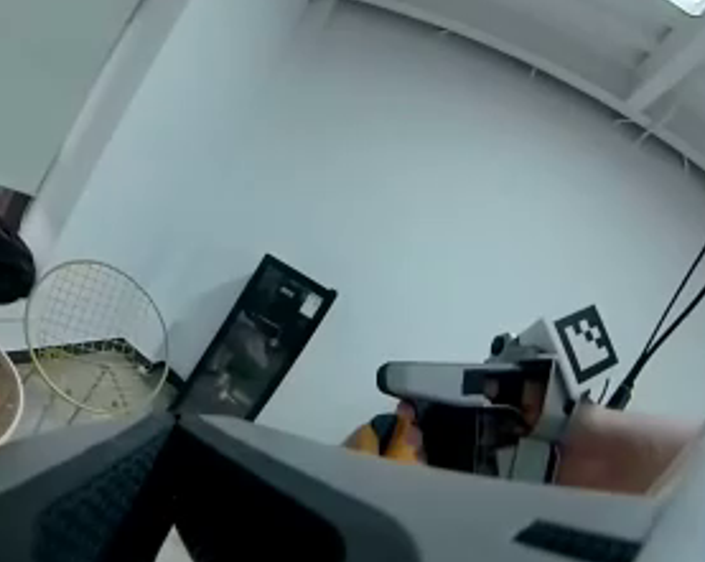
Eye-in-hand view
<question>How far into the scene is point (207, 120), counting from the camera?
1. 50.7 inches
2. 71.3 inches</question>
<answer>2</answer>
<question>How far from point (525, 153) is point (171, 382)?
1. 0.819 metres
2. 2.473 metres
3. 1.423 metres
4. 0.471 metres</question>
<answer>2</answer>
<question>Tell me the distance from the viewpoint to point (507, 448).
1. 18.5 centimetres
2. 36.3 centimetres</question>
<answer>2</answer>
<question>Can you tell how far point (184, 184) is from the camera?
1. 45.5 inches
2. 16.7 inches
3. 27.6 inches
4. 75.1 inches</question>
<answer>4</answer>
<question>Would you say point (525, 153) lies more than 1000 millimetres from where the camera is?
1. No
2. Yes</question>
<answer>2</answer>
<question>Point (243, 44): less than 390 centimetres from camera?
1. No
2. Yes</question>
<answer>2</answer>
